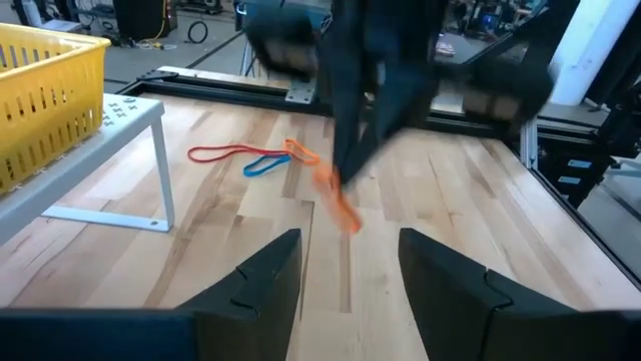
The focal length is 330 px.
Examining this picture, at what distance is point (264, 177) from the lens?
0.440 meters

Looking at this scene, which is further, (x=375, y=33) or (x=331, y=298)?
(x=331, y=298)

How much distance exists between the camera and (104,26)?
380.3 cm

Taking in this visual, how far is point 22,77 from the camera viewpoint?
0.486 feet

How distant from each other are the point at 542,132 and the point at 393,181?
406 mm

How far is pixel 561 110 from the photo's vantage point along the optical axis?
11.527ft

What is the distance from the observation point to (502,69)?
17.6cm

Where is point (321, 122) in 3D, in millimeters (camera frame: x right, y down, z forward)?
(-4, -115, 617)

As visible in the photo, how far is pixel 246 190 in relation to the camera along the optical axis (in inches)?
16.29

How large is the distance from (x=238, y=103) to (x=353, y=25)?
48.3 centimetres

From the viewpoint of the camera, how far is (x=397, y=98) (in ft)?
0.619

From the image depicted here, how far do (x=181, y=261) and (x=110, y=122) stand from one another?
0.142 metres

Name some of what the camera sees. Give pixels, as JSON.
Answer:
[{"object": "red rubber band", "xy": [225, 151]}, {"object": "orange rubber band", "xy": [337, 199]}]

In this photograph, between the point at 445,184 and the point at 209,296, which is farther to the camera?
the point at 445,184

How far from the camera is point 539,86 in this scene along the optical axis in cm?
17.1

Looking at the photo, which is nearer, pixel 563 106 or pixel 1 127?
pixel 1 127

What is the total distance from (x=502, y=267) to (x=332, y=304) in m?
0.200

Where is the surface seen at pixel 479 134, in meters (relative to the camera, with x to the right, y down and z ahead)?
(0.314, -0.098, 0.651)
